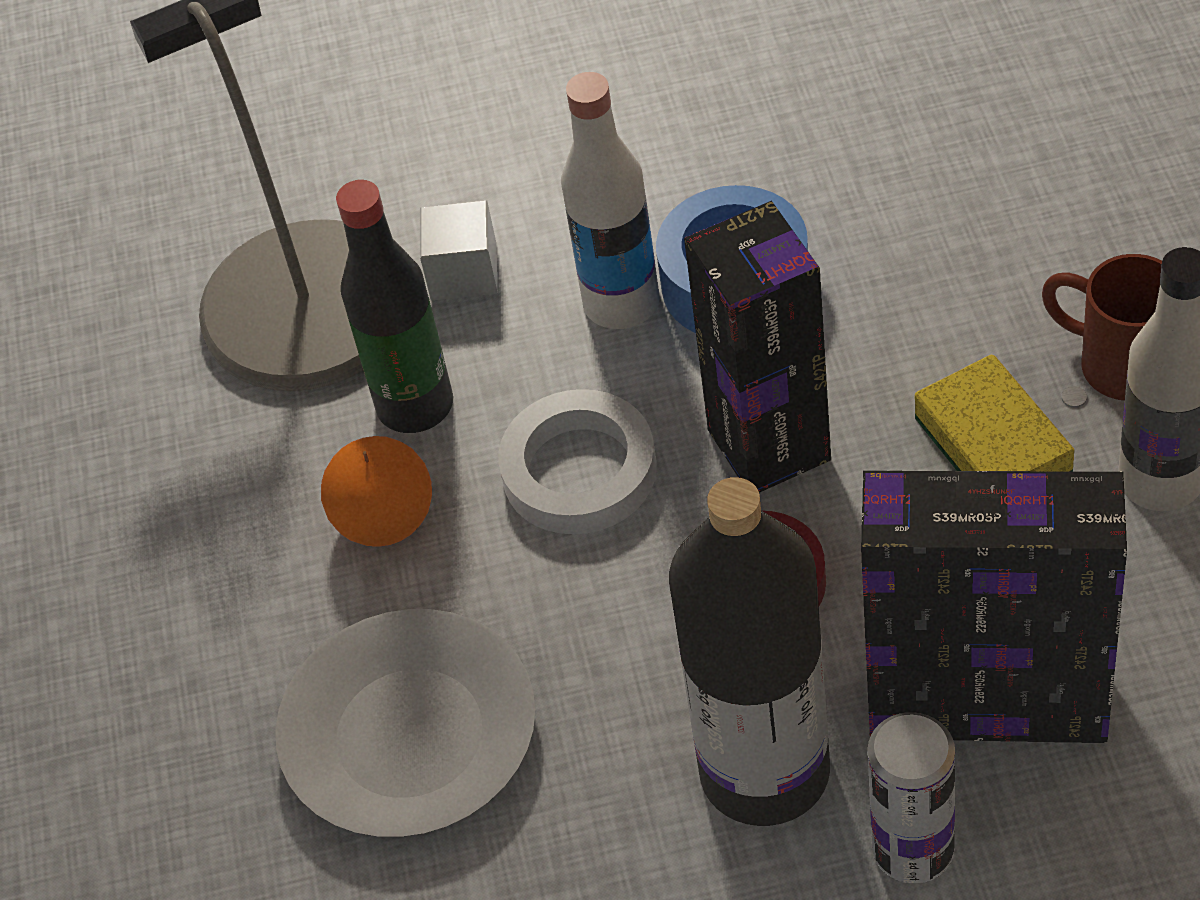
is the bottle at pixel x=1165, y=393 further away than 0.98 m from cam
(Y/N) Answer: Y
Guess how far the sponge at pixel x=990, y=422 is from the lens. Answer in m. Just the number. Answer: 1.8
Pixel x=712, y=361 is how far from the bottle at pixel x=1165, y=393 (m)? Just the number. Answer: 0.3
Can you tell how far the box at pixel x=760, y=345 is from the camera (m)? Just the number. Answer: 1.7
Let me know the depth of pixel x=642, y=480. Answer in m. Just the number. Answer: 1.8
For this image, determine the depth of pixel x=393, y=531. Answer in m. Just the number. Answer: 1.8
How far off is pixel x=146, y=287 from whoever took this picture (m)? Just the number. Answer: 2.0
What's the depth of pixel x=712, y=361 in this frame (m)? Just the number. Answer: 1.8
